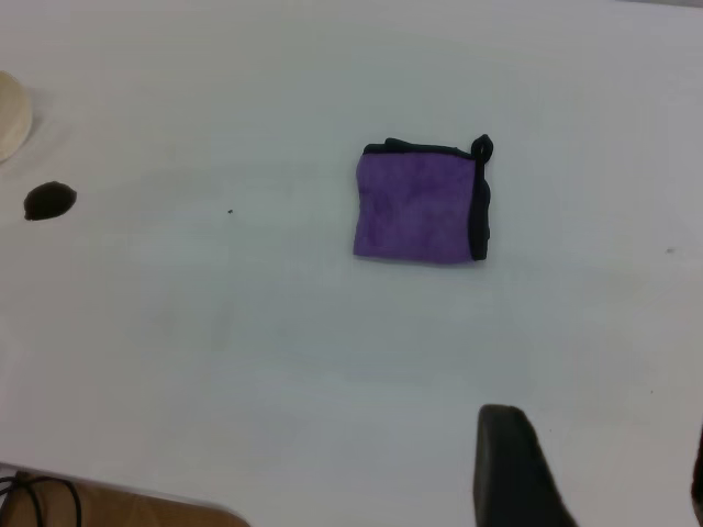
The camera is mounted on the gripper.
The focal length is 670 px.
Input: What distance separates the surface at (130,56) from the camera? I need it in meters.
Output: 0.699 meters
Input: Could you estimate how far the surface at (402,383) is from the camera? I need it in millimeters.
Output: 496 millimeters
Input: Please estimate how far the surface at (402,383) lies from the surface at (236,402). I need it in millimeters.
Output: 123 millimeters
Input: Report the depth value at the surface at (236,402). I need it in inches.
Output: 19.5 inches
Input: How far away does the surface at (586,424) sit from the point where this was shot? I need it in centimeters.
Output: 47.5 centimeters
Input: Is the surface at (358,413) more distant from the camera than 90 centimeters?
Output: No
